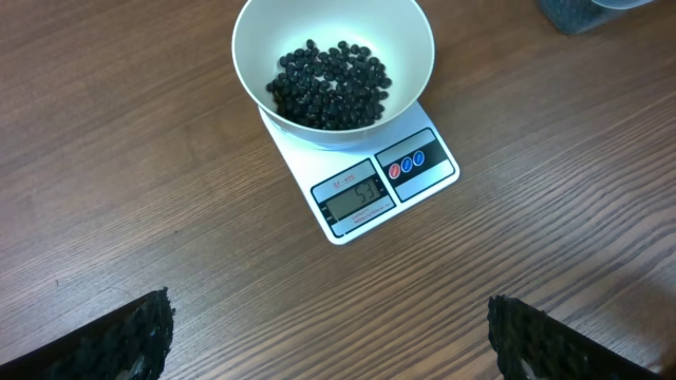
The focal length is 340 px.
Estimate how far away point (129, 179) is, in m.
0.346
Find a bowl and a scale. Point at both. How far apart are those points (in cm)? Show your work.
Bowl: at (383, 25), depth ≈ 33.1 cm
Scale: at (367, 181), depth ≈ 33.5 cm
Offset across the image ≈ 15.1 cm
Depth offset = 33.5 - 33.1 = 0.4 cm
Total distance = sqrt(offset across the image^2 + depth offset^2) = sqrt(15.1^2 + 0.4^2) = 15.1 cm
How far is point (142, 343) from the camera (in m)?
0.082
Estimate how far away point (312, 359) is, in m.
0.309
